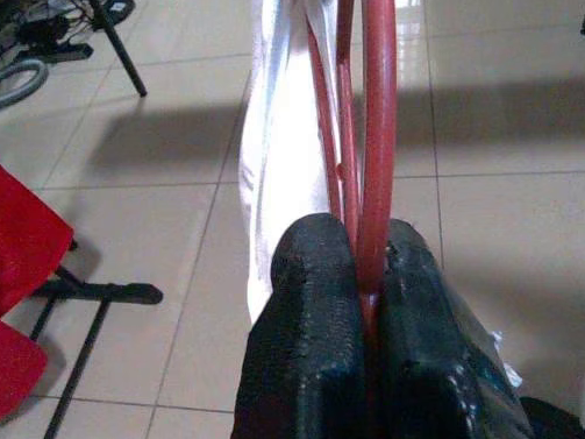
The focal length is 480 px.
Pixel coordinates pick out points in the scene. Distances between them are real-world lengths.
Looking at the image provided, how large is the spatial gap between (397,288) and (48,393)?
3.529 feet

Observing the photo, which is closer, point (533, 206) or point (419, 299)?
point (419, 299)

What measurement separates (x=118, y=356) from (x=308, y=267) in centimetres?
100.8

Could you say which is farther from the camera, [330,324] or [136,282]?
[136,282]

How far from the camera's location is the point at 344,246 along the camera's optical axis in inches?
2.92

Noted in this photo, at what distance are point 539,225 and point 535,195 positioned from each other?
77mm

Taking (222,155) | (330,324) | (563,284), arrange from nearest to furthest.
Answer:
(330,324), (563,284), (222,155)

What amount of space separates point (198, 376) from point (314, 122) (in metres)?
0.85

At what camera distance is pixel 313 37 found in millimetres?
165

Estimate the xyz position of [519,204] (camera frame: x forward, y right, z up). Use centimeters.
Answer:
(98.7, 49.2, 3.2)

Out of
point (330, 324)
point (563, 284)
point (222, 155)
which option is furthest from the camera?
point (222, 155)

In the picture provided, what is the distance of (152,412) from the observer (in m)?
0.89

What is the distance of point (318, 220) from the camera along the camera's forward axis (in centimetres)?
8.2

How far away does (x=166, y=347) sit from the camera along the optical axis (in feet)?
3.16

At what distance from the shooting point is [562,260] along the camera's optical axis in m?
0.90

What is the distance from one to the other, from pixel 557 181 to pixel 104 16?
3.908ft

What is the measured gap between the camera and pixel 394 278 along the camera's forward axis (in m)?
0.07

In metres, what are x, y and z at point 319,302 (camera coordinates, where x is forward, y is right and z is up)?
(0.063, 0.004, -0.011)

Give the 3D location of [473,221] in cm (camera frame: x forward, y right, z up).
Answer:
(98.7, 39.0, -0.6)

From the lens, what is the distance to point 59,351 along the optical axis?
1.00 meters

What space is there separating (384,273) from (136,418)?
3.122ft

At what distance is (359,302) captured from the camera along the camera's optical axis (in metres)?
0.07
